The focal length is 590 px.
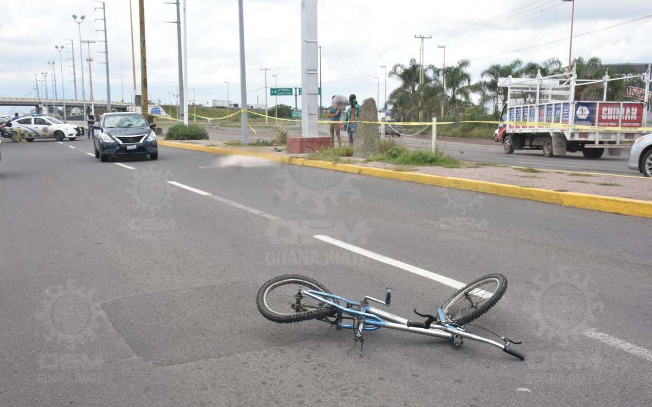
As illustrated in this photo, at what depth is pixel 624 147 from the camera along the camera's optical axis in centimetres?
1961

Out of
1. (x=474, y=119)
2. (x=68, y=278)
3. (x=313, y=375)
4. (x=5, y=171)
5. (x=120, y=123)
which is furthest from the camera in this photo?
(x=474, y=119)

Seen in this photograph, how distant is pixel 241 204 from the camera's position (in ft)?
31.6

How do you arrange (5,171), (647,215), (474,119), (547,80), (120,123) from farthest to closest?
(474,119)
(547,80)
(120,123)
(5,171)
(647,215)

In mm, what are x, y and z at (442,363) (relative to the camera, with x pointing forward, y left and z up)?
(3672, -734, -1006)

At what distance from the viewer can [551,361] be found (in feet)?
12.0

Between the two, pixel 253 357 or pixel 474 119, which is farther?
pixel 474 119

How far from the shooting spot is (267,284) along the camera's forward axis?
4.39 meters

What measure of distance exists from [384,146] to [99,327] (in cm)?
1334

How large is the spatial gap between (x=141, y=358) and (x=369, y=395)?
1524mm

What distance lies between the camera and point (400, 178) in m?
12.9

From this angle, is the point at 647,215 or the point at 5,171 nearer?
the point at 647,215

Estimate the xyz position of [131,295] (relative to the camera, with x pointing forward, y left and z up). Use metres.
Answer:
(5.03, 1.67, -0.79)

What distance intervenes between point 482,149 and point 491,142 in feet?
40.8

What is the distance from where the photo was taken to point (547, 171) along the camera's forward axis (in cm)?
1301

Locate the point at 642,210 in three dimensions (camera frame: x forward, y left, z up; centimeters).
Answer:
(820, -444, -9)

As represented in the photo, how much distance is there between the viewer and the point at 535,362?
3.66 meters

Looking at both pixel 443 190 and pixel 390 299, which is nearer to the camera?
pixel 390 299

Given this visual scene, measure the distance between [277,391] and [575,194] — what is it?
731cm

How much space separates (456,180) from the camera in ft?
37.6

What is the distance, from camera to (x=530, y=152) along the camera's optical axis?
25469 mm

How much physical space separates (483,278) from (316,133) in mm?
15220

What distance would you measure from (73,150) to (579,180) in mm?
22225
